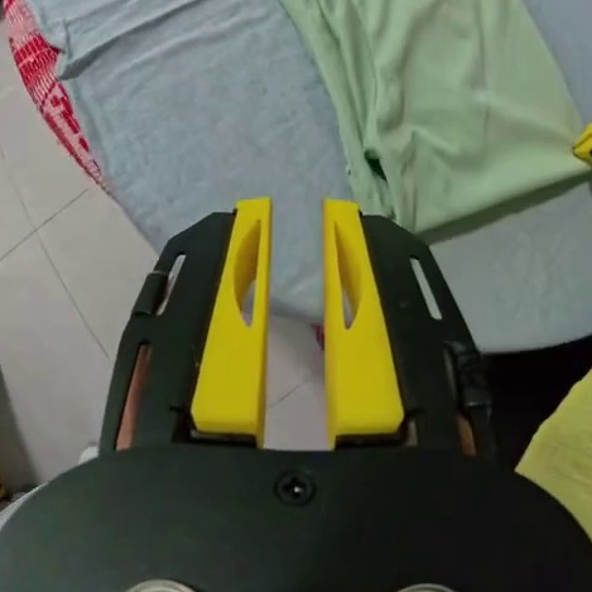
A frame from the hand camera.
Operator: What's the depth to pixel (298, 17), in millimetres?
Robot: About 262 mm.
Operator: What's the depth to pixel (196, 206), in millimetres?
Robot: About 271 mm.
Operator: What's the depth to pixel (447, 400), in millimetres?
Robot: About 70 mm.
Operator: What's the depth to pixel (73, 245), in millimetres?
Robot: About 1074 mm.
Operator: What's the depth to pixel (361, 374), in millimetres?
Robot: About 75 mm.
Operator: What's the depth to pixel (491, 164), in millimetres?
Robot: About 287 mm.
